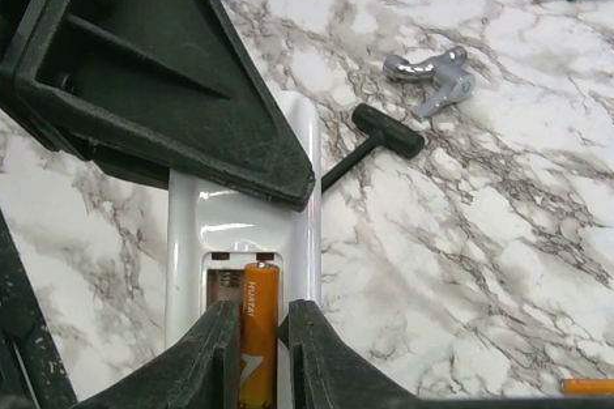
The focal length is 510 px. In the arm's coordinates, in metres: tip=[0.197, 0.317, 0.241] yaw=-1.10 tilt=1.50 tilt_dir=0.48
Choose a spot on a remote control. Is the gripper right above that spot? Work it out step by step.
Remote control: pixel (207, 220)
Going straight down, the gripper lands at: (264, 313)
Gap right in the picture ~ -0.017 m
Gap up in the picture ~ 0.027 m
Picture right, in the arm's axes = (cos(yaw), sin(yaw)) = (cos(-1.10), sin(-1.10)) = (0.454, -0.891)
Picture up, in the arm's axes = (-sin(yaw), cos(yaw)) = (0.891, 0.454)
Move = gap right * picture right + gap up * picture up = -0.017 * (0.454, -0.891) + 0.027 * (0.891, 0.454) = (0.016, 0.027) m
Goal = tip + move = (0.197, 0.317) + (0.016, 0.027) = (0.213, 0.344) m
Length of the move = sqrt(0.016**2 + 0.027**2) = 0.031 m
Lined up (within 0.02 m)? 0.031 >= 0.02, so no
